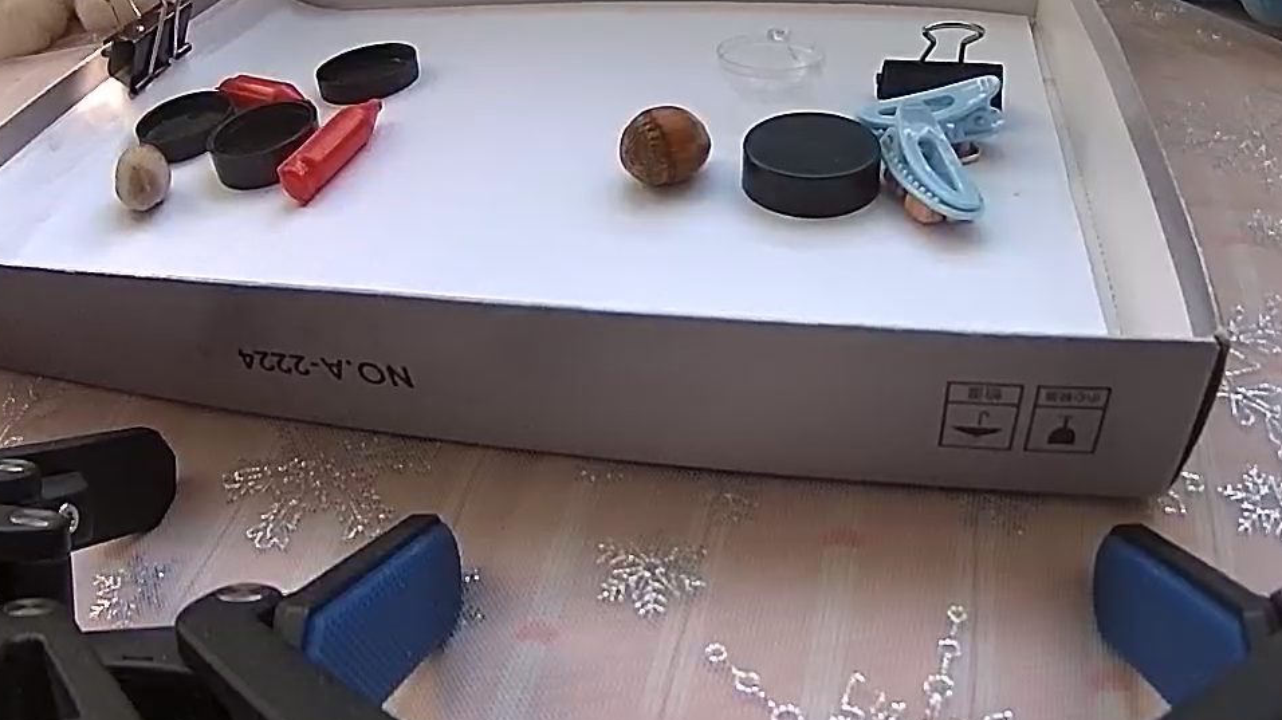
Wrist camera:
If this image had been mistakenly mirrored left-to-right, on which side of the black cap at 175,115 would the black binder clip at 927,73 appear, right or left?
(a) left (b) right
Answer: a
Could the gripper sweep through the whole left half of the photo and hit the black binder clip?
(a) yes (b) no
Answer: b
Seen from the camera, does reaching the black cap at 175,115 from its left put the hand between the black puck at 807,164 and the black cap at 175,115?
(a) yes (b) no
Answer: b
